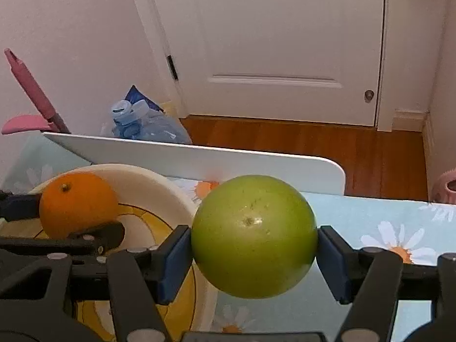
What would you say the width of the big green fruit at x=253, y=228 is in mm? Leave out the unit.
44
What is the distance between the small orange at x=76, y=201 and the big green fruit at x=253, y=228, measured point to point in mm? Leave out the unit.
153
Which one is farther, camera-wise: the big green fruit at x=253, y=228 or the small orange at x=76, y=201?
small orange
